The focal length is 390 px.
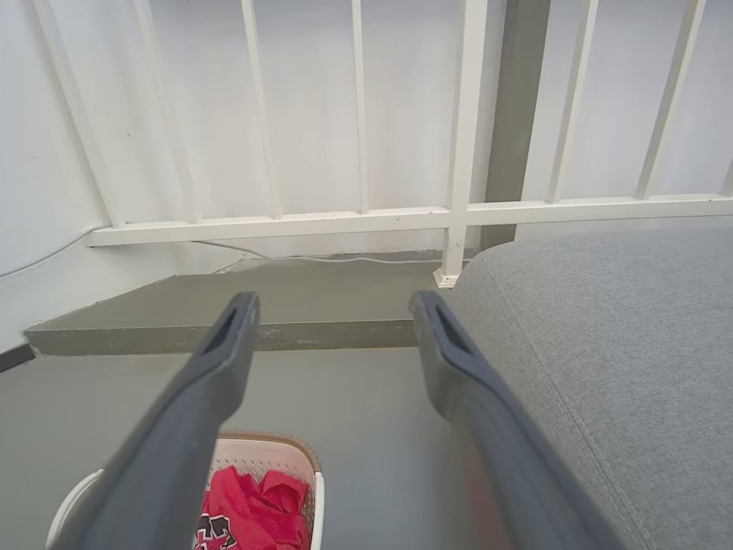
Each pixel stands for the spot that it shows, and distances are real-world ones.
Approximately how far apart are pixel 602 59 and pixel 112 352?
1292mm

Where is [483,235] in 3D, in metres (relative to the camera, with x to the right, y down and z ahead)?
(0.331, -0.110, 1.135)

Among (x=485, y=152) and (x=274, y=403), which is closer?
(x=274, y=403)

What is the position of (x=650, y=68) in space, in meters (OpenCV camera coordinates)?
(0.616, -0.450, 0.879)

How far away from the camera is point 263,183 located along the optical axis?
107.8 cm

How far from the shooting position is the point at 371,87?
97.6 cm

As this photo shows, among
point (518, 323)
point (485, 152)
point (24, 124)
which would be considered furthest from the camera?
point (485, 152)

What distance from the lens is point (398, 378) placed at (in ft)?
2.57

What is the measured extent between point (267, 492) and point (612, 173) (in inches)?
40.46

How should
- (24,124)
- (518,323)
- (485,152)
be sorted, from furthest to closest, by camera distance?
1. (485,152)
2. (24,124)
3. (518,323)

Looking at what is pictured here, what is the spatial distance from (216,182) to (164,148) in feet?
0.58

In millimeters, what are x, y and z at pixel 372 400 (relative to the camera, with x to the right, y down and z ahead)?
(12, 237, 732)

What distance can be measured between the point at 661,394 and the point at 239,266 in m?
1.00

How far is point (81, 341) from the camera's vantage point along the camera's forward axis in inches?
32.88

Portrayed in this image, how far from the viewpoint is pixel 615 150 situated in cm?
96.8

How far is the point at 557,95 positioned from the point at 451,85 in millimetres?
243

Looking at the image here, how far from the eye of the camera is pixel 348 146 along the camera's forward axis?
40.77 inches

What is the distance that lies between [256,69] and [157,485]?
798 mm

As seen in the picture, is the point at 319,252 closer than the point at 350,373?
No

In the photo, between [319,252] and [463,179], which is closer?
[463,179]

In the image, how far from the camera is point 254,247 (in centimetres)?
111.0

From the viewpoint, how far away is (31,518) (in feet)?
1.73

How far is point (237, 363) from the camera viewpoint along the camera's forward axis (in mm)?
86
